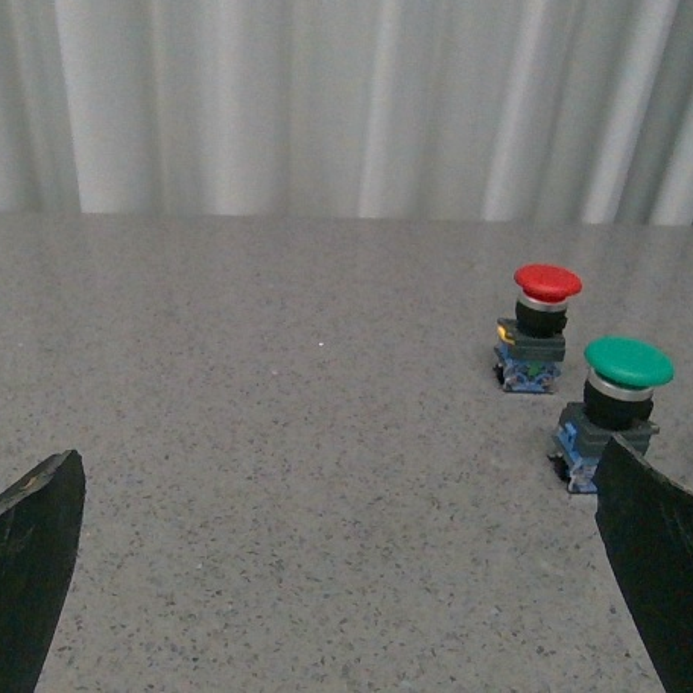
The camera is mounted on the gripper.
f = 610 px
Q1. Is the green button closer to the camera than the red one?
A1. Yes, it is closer.

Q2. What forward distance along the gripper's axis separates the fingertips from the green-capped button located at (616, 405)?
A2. 15.1 centimetres.

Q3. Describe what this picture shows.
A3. Two mushroom-shaped push buttons, one red and one green, stand on a speckled grey surface in front of a pale curtain, with dark gripper fingers at the left and right edges.

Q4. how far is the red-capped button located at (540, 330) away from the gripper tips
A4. 30.7 centimetres.

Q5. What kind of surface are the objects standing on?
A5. A speckled grey surface

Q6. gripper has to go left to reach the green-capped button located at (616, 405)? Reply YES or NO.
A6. NO.

